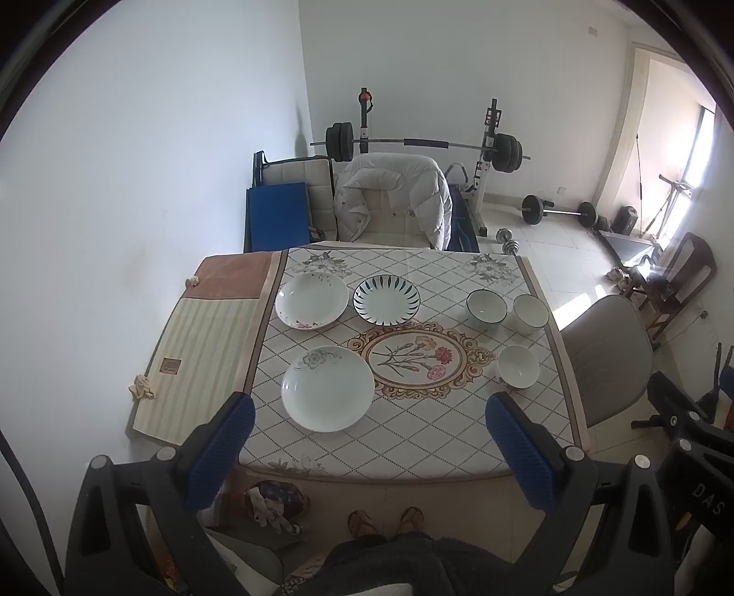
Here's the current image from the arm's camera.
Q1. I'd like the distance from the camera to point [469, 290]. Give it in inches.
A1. Point [469, 290] lies at roughly 32.5 inches from the camera.

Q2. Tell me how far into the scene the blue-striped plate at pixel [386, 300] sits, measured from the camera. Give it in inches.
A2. In camera coordinates, the blue-striped plate at pixel [386, 300] has a depth of 31.8 inches.

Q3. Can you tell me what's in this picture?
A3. A table with a patterned cloth holds several plates and bowls, with a barbell on a rack against the white wall behind it and two gripper arms in the foreground.

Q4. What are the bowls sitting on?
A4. The bowls are on the table, which is covered with a patterned cloth.

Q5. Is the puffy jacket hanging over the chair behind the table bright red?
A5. No, the jacket over that chair is white.

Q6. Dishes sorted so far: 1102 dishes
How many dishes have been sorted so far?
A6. So far, 1102 dishes have been sorted.

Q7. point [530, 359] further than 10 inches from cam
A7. yes

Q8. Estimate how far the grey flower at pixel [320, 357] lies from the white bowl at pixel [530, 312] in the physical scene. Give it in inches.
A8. Between the white bowl at pixel [530, 312] and the grey flower at pixel [320, 357], the distance is 24.0 inches.

